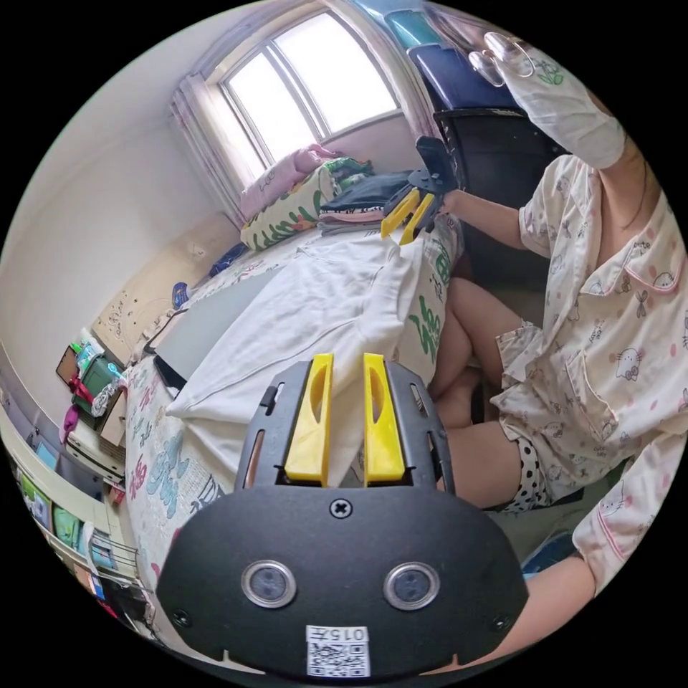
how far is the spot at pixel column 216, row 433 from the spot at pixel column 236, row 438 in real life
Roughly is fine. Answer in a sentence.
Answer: Between the spot at pixel column 236, row 438 and the spot at pixel column 216, row 433, the distance is 61mm.
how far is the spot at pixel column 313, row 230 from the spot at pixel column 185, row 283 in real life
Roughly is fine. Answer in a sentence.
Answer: Between the spot at pixel column 185, row 283 and the spot at pixel column 313, row 230, the distance is 2096mm.
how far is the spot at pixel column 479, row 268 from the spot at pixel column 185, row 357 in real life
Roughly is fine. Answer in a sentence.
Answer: Between the spot at pixel column 185, row 357 and the spot at pixel column 479, row 268, the distance is 1588mm.
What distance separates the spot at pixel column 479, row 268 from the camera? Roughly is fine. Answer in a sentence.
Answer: The spot at pixel column 479, row 268 is at a depth of 1042mm.
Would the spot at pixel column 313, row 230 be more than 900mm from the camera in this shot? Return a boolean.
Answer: true
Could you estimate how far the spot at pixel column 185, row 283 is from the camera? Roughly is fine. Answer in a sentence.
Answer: The depth of the spot at pixel column 185, row 283 is 2083mm.
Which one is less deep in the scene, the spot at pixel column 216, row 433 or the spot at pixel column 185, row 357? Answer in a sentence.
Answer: Between the spot at pixel column 216, row 433 and the spot at pixel column 185, row 357, the one closer to the camera is the spot at pixel column 216, row 433.
